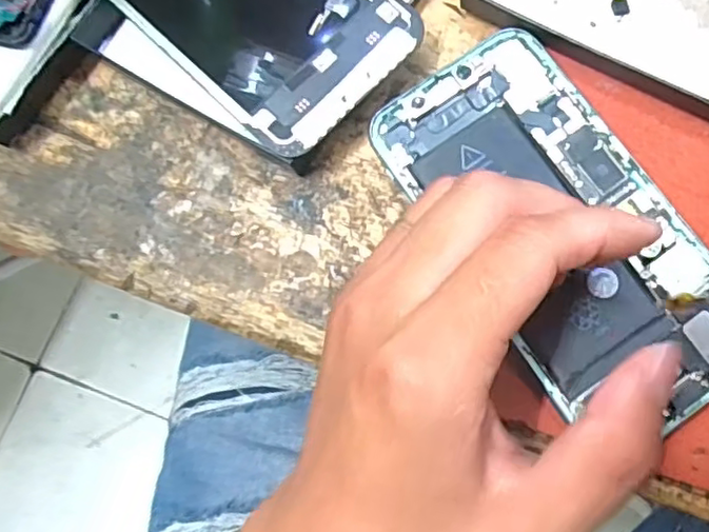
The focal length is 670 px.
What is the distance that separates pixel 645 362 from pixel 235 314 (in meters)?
0.14

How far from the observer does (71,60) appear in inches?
10.71

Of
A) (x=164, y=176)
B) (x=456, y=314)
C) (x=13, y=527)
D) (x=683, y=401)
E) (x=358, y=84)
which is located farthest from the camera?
(x=13, y=527)

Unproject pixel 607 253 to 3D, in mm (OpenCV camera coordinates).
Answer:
(71, -3, 182)

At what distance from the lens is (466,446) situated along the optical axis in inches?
6.67

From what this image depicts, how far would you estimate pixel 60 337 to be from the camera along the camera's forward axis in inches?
40.16

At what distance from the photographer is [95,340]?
40.19 inches

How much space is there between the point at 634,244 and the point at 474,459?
2.96 inches

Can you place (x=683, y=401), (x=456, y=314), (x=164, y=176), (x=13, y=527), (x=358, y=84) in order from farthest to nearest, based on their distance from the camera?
1. (x=13, y=527)
2. (x=164, y=176)
3. (x=358, y=84)
4. (x=683, y=401)
5. (x=456, y=314)

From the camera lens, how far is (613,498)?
0.17 m

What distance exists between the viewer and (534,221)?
176 mm

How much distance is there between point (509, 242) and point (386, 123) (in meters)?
0.09

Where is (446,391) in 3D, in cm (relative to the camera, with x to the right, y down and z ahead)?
(2.3, 3.0, 16.6)

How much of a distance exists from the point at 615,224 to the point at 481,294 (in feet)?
0.15

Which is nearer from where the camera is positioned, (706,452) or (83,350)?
(706,452)

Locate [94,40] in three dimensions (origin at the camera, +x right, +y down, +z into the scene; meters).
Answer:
(-0.097, -0.086, 0.265)

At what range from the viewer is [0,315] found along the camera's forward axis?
1005mm

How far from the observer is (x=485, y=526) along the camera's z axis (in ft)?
0.58

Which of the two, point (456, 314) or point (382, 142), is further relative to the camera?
point (382, 142)

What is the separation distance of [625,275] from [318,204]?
115 mm

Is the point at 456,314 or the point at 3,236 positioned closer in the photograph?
the point at 456,314

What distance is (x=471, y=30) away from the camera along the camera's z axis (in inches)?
10.22

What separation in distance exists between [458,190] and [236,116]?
3.76 inches
